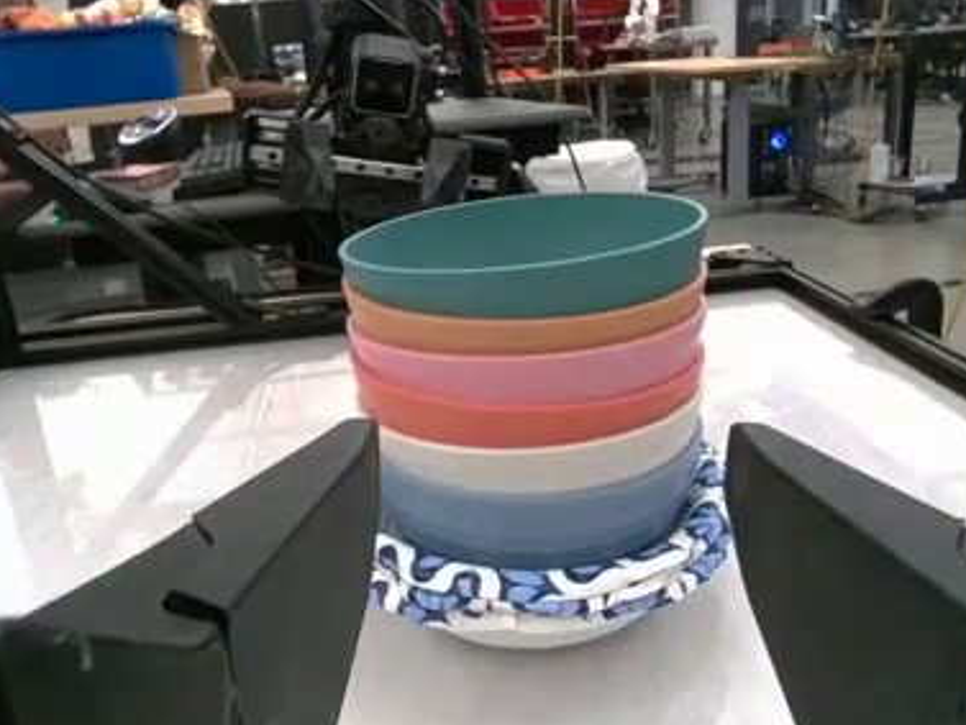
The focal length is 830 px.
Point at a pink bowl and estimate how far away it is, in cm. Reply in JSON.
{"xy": [603, 372], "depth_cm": 28.3}
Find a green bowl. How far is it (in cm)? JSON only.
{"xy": [523, 270], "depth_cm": 26.6}
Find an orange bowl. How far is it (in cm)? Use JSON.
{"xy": [403, 329], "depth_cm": 28.8}
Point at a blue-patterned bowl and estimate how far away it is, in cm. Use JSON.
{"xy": [511, 608], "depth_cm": 30.1}
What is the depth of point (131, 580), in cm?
6.5
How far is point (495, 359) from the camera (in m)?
0.28
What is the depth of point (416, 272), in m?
0.28
